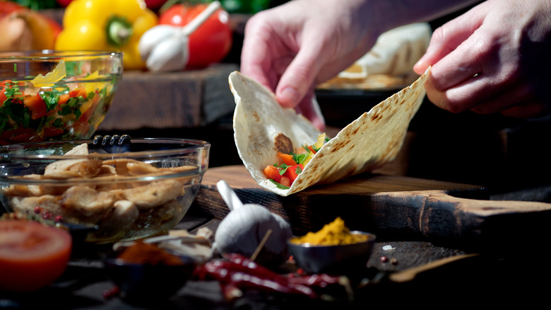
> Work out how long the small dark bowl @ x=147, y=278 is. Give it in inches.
2
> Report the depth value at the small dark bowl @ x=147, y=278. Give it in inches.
22
